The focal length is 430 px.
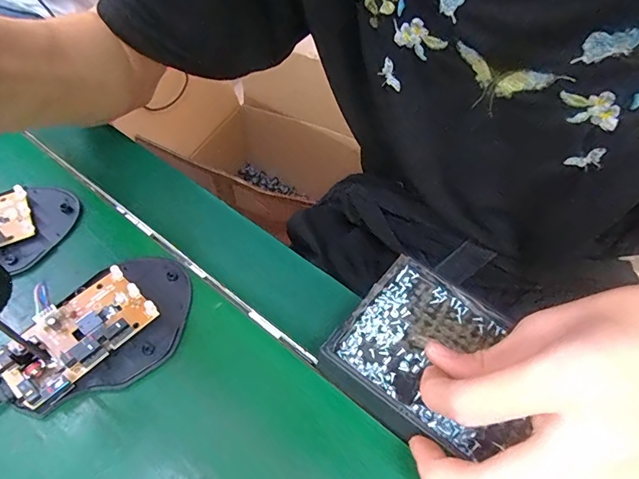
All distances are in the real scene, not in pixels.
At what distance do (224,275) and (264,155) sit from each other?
1.001 metres

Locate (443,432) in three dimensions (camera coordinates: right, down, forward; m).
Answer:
(0.061, 0.096, 0.215)

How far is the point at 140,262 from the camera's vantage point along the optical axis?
0.894ft

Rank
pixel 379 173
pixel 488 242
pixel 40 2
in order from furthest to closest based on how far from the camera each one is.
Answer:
pixel 40 2, pixel 379 173, pixel 488 242

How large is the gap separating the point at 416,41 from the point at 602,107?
4.38 inches

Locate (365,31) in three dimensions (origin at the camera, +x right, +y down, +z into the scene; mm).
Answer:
(30, -138, 285)

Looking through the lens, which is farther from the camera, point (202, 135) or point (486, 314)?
point (202, 135)

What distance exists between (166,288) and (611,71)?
271mm

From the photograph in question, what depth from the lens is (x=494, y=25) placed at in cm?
23.0

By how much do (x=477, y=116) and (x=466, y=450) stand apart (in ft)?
0.651

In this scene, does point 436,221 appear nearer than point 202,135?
Yes

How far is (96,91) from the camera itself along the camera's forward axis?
0.272 metres

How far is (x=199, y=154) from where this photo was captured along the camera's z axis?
1.008 meters

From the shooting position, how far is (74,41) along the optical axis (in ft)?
0.840

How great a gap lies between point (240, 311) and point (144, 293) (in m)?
0.060

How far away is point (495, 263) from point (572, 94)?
15.9cm

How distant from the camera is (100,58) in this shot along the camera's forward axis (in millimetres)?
281

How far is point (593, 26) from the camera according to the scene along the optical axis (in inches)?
8.08

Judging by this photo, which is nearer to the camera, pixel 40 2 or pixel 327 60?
pixel 327 60

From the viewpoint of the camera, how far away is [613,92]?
0.231 m

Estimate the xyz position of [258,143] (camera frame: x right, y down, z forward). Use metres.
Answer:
(-0.177, -0.276, 1.215)

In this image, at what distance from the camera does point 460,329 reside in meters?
0.258

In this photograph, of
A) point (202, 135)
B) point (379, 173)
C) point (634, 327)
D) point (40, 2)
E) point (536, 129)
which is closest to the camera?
point (634, 327)
